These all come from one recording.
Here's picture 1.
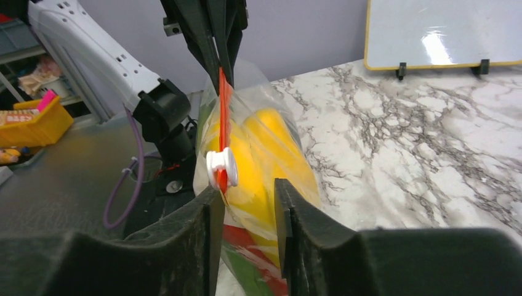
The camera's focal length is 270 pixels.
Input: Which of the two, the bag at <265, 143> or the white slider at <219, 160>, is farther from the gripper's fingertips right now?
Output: The bag.
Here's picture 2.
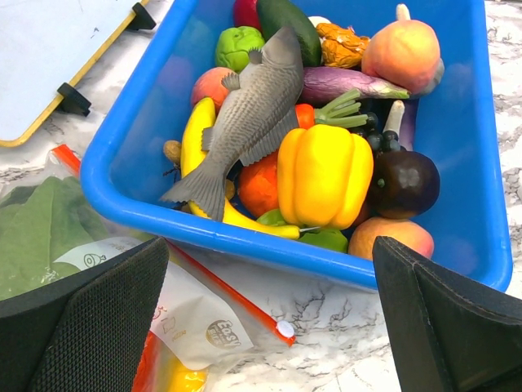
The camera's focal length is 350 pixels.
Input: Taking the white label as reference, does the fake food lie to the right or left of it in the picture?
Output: Right.
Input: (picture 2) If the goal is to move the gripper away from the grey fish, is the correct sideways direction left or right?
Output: Right.
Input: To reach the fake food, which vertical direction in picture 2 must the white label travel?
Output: Up.
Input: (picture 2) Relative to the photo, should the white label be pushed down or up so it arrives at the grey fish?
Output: Up.
